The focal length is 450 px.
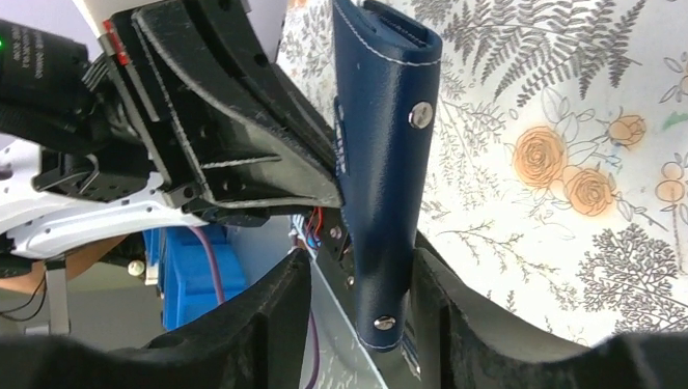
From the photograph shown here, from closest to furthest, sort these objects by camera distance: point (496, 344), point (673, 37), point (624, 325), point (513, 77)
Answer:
point (496, 344)
point (673, 37)
point (624, 325)
point (513, 77)

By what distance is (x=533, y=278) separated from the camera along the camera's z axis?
11.29 inches

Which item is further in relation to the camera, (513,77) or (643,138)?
(513,77)

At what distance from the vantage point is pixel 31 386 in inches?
1.28

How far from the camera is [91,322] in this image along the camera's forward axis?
2520mm

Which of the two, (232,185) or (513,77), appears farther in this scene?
(513,77)

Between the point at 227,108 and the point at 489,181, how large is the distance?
0.642 feet

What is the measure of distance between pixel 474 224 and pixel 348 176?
0.223 m

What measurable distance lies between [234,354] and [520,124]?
274mm

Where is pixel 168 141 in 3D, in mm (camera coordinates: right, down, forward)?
(-92, -28, 238)

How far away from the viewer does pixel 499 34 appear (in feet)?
1.009

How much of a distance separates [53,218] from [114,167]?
0.191 metres

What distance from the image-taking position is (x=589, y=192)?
0.830ft

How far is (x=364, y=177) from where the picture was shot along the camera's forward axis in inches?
4.77

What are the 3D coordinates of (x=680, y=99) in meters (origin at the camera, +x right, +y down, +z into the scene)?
(0.165, -0.047, 0.212)

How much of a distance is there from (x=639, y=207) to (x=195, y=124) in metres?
0.233

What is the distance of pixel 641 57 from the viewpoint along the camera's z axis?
0.743ft

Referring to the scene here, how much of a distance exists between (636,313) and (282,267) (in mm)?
208

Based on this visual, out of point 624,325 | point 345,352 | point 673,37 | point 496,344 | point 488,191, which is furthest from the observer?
point 345,352

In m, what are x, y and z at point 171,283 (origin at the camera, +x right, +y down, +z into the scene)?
(-0.333, 0.173, 0.879)

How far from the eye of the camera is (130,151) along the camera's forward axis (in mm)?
323

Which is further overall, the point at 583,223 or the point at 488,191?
the point at 488,191

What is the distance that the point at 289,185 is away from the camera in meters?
0.215
